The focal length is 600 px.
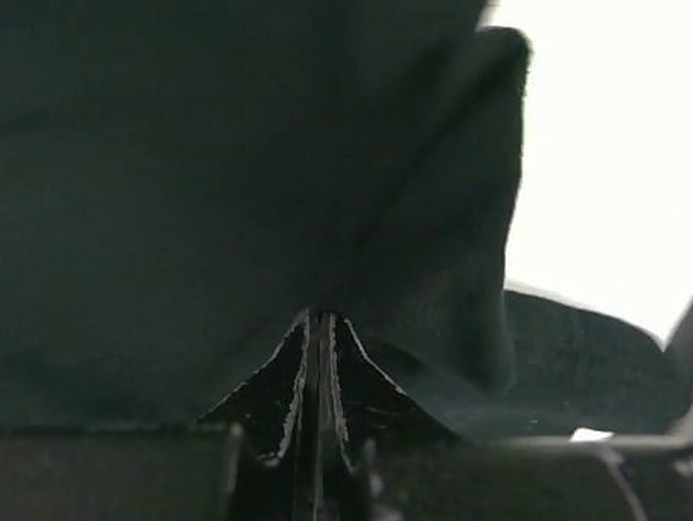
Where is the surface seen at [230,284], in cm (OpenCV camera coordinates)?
(-4.1, 0.8, 21.2)

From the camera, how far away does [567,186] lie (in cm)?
19.0

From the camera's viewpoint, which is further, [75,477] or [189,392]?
[189,392]

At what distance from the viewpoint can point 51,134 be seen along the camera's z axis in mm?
190

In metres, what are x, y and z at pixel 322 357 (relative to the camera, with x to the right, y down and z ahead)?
(-0.004, 0.017, 0.108)

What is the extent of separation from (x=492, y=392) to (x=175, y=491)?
0.180 m

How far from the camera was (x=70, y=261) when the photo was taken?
21.1 centimetres

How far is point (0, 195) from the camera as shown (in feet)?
0.661

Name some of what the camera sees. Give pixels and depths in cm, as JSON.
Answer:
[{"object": "black cloth", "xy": [136, 151], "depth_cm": 19.1}]

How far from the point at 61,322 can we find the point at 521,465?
22.4 cm

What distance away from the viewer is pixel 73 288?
0.710 ft

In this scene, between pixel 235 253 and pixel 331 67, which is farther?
pixel 235 253

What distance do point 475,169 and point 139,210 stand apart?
0.368ft

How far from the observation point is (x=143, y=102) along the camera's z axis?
0.183 m

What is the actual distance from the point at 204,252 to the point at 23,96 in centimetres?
7.6

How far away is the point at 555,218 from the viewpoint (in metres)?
0.197

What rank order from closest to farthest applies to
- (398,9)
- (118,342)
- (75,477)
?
1. (75,477)
2. (398,9)
3. (118,342)

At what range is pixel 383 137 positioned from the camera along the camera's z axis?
18.3 cm
